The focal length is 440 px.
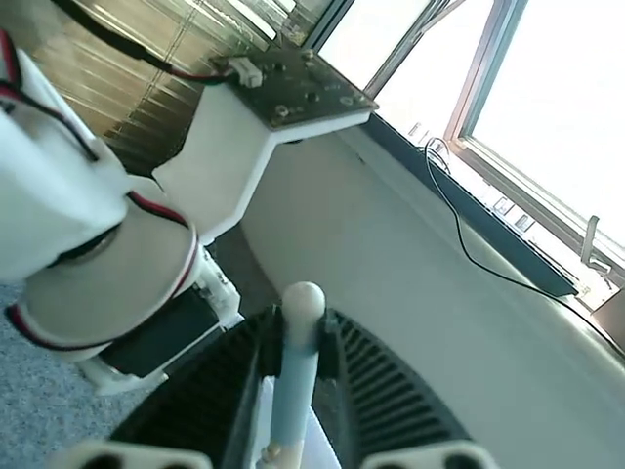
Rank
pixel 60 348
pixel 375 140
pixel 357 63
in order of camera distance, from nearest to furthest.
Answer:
1. pixel 60 348
2. pixel 375 140
3. pixel 357 63

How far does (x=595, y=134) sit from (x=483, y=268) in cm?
52.6

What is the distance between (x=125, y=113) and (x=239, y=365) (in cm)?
66.2

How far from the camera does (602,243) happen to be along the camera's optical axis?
781 millimetres

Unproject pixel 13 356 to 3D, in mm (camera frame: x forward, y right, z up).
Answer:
(332, -236, -92)

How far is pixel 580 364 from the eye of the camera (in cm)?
39.3

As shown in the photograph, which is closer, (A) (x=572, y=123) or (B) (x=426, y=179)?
(B) (x=426, y=179)

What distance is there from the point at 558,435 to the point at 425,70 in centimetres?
67.9

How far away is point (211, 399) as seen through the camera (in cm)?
8.9

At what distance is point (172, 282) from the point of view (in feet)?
0.380

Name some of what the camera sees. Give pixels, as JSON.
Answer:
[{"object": "pen", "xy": [294, 382]}]

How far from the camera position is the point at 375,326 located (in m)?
0.547

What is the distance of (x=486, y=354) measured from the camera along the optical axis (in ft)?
1.496

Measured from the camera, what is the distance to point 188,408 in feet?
0.281

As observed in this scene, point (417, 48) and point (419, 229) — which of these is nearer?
point (419, 229)

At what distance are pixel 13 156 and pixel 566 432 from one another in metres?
0.468

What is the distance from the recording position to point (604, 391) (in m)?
0.379

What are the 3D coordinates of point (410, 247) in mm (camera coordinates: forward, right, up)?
(528, 104, -16)
